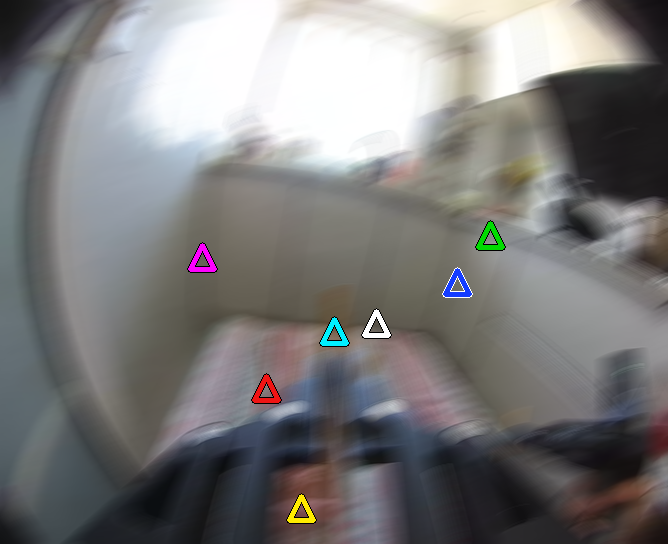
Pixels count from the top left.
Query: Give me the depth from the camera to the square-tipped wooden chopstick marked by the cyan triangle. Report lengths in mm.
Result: roughly 123 millimetres
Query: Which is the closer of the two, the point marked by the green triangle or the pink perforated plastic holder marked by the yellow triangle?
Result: the pink perforated plastic holder marked by the yellow triangle
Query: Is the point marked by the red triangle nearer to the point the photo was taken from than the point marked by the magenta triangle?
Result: yes
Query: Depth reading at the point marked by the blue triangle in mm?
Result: roughly 1182 millimetres
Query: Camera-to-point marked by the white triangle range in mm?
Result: roughly 1299 millimetres
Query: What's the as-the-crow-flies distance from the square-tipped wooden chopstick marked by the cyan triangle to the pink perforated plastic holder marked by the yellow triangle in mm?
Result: roughly 214 millimetres
